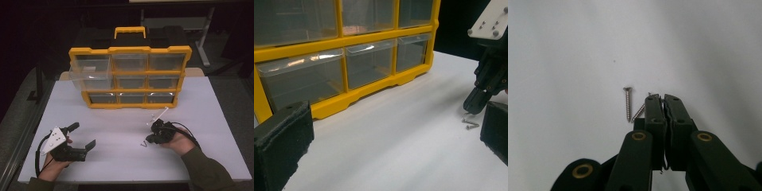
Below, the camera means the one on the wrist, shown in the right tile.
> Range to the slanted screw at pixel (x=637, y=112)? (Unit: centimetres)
12.1 cm.
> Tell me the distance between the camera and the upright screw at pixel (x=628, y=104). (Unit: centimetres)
12.3 cm.
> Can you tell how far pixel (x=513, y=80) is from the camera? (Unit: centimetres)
14.6 cm.
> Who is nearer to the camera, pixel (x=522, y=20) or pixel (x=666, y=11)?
Pixel (x=666, y=11).
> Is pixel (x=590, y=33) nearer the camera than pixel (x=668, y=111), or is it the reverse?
Pixel (x=668, y=111).
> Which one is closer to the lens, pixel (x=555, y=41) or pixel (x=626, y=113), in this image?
Pixel (x=626, y=113).
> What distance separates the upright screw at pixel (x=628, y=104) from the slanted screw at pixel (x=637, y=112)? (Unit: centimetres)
0.9 cm.
